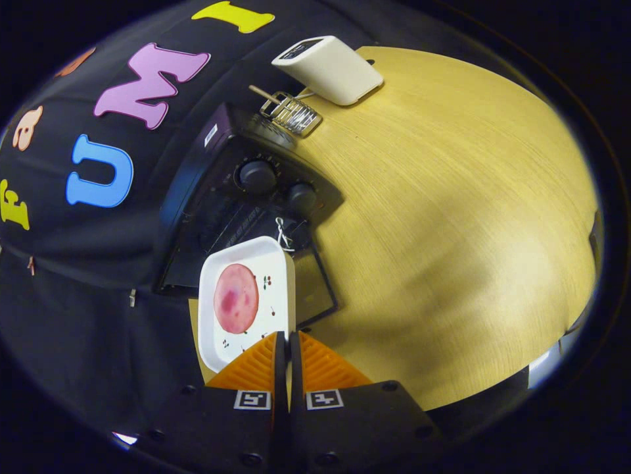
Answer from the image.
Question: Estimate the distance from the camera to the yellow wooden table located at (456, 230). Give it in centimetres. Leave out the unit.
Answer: 20.3

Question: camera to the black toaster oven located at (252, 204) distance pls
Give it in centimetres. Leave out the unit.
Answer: 23.9

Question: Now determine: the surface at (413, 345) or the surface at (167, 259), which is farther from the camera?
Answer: surface at (167, 259)

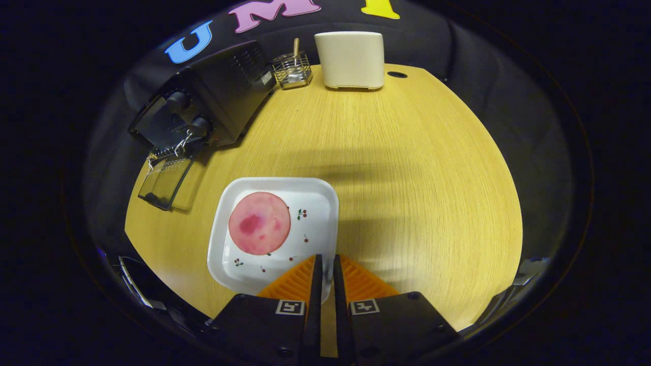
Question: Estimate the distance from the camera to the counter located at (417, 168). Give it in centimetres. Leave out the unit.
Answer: 18.8

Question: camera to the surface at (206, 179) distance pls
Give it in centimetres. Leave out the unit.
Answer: 24.8

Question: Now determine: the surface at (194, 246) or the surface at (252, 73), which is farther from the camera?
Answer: surface at (252, 73)

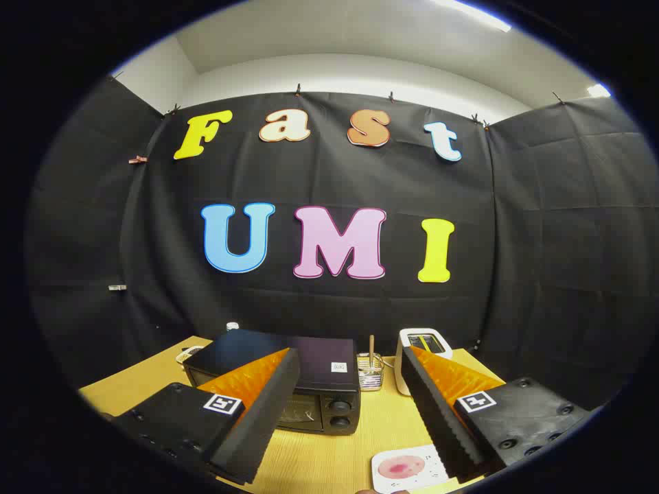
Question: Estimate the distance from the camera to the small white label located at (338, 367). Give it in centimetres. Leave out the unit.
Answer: 34.9

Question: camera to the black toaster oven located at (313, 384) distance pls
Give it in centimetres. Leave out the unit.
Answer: 28.9

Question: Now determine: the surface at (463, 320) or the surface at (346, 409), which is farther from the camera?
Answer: surface at (463, 320)

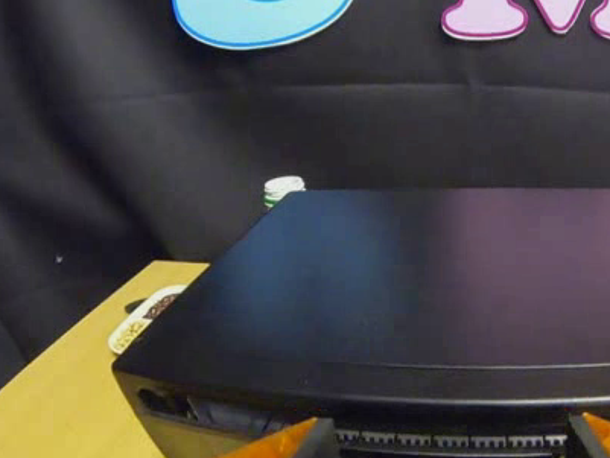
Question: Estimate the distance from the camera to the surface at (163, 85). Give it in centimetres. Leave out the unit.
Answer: 73.6

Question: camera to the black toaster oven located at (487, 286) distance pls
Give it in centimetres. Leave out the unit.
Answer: 21.0

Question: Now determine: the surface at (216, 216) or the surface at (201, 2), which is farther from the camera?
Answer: surface at (216, 216)

